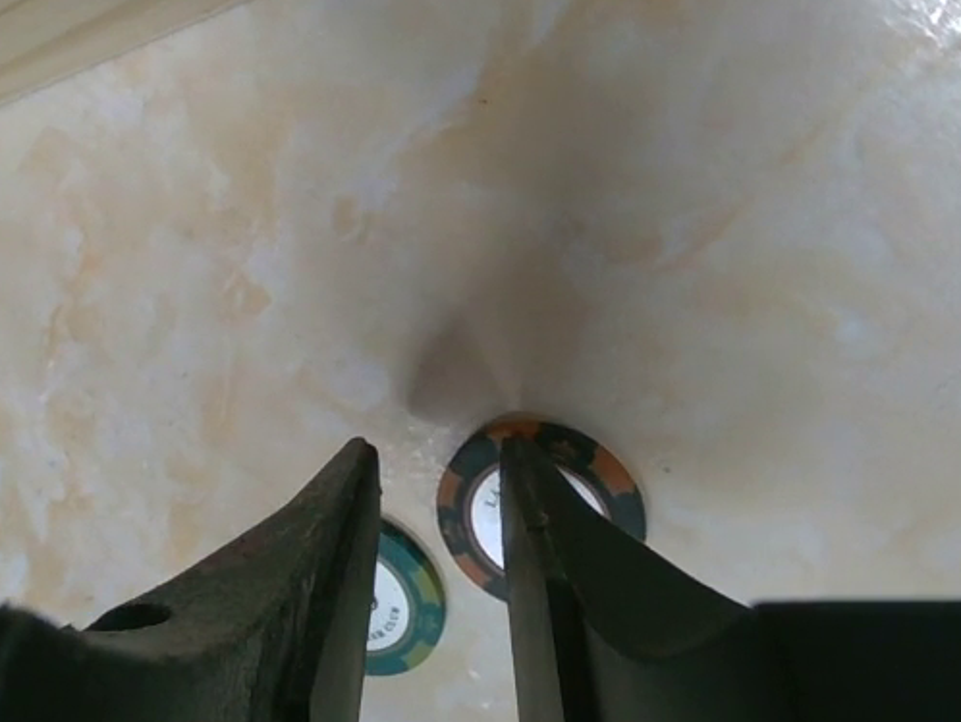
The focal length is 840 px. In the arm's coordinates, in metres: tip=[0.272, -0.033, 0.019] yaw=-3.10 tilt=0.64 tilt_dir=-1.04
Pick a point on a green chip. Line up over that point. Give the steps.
Green chip: at (410, 605)
Spot straight below the gripper: (461, 433)
Offset right in the picture: about -0.012 m
Offset up in the picture: about -0.042 m
Picture right, in the arm's axes = (cos(yaw), sin(yaw)) = (cos(-3.10), sin(-3.10)) = (-0.999, -0.042)
Picture up, in the arm's axes = (-sin(yaw), cos(yaw)) = (0.042, -0.999)
Move = offset right * picture right + offset up * picture up = -0.012 * (-0.999, -0.042) + (-0.042) * (0.042, -0.999) = (0.010, 0.042) m
Goal = tip + move = (0.272, -0.033) + (0.010, 0.042) = (0.282, 0.009) m
Distance to move = sqrt(0.010^2 + 0.042^2) = 0.043 m
Lined up already (within 0.02 m)? 0.043 >= 0.02, so no
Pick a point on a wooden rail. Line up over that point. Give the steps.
Wooden rail: at (33, 6)
Spot straight below the gripper: (461, 433)
Offset right in the picture: about -0.042 m
Offset up in the picture: about 0.073 m
Picture right, in the arm's axes = (cos(yaw), sin(yaw)) = (cos(-3.10), sin(-3.10)) = (-0.999, -0.042)
Picture up, in the arm's axes = (-sin(yaw), cos(yaw)) = (0.042, -0.999)
Move = offset right * picture right + offset up * picture up = -0.042 * (-0.999, -0.042) + 0.073 * (0.042, -0.999) = (0.045, -0.071) m
Goal = tip + move = (0.272, -0.033) + (0.045, -0.071) = (0.317, -0.104) m
Distance to move = sqrt(0.045^2 + (-0.071)^2) = 0.084 m
Lined up already (within 0.02 m)? 0.084 >= 0.02, so no
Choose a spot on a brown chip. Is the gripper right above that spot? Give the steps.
Brown chip: at (597, 466)
Spot straight below the gripper: (461, 433)
Offset right in the picture: about 0.026 m
Offset up in the picture: about -0.002 m
Picture right, in the arm's axes = (cos(yaw), sin(yaw)) = (cos(-3.10), sin(-3.10)) = (-0.999, -0.042)
Picture up, in the arm's axes = (-sin(yaw), cos(yaw)) = (0.042, -0.999)
Move = offset right * picture right + offset up * picture up = 0.026 * (-0.999, -0.042) + (-0.002) * (0.042, -0.999) = (-0.026, 0.001) m
Goal = tip + move = (0.272, -0.033) + (-0.026, 0.001) = (0.246, -0.032) m
Distance to move = sqrt((-0.026)^2 + 0.001^2) = 0.026 m
Lined up (within 0.02 m)? 0.026 >= 0.02, so no
